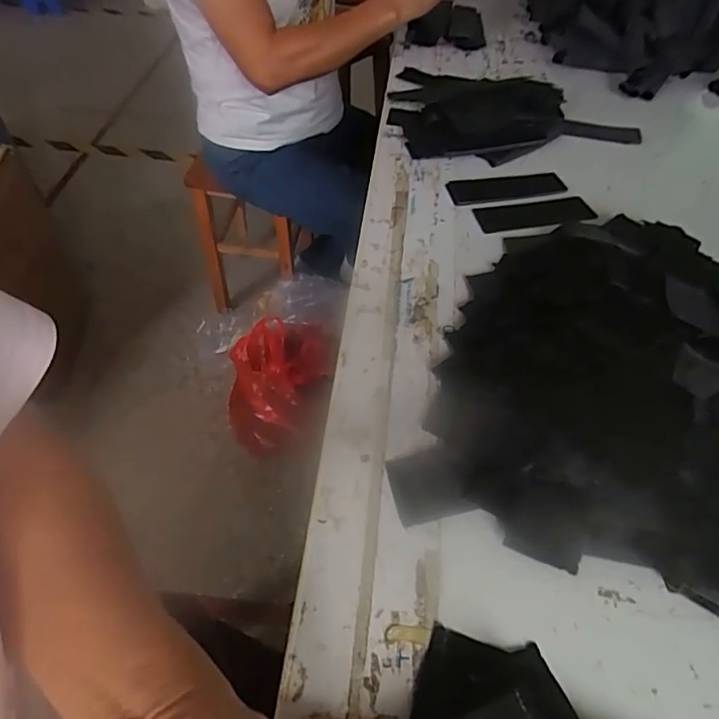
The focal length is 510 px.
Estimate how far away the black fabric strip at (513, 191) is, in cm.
66.8
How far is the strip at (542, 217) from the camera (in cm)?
63.6
